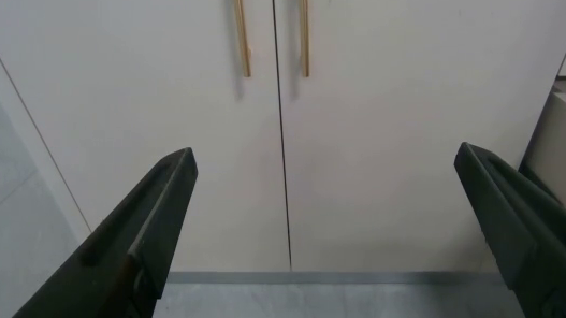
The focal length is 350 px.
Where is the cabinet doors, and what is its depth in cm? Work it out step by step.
Pixel: (389, 136)
Endpoints: (284, 123), (535, 123)
Size in pixels = 535 - 284 = 251 px
True size ≈ 40.1 cm
Depth = focal length · true size / size in pixels = 350 · 40.1 / 251 = 55.9 cm
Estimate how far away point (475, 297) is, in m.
0.840
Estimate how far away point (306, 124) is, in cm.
55.5
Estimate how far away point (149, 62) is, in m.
0.491
